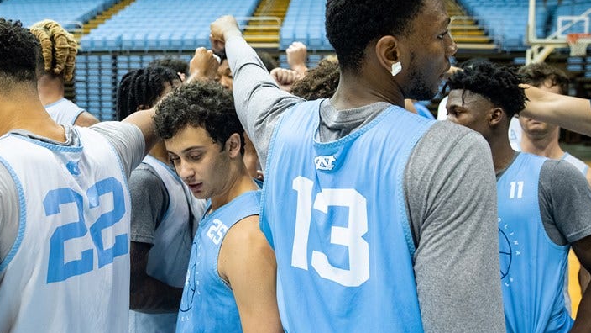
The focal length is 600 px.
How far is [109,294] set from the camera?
1589 millimetres

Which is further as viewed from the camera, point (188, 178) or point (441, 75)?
point (188, 178)

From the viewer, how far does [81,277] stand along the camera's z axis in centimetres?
148

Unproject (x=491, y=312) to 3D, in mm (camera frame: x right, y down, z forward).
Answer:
(327, 243, 1014)

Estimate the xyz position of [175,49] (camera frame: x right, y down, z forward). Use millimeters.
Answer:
(-2949, -2886, 14553)

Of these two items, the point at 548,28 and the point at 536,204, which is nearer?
the point at 536,204

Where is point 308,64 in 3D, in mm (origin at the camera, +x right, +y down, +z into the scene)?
(307, -2451, 14356)

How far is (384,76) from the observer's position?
1235mm

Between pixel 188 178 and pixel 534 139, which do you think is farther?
pixel 534 139

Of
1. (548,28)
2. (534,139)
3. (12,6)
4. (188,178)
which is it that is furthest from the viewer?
(12,6)

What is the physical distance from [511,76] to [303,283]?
1427 millimetres

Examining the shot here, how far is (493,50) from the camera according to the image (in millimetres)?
13156

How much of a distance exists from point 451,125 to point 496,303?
12.4 inches

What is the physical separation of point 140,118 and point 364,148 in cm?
107

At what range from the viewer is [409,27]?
117cm

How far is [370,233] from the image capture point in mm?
1141

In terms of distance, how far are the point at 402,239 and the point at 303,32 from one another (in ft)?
45.9

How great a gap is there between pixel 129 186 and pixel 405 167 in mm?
1228

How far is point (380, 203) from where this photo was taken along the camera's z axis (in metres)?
1.11

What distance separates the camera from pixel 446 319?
1019 mm

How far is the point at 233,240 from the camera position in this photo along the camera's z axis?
62.6 inches

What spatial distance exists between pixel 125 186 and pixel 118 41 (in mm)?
14309

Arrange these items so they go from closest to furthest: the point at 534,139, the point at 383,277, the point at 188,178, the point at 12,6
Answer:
the point at 383,277 → the point at 188,178 → the point at 534,139 → the point at 12,6
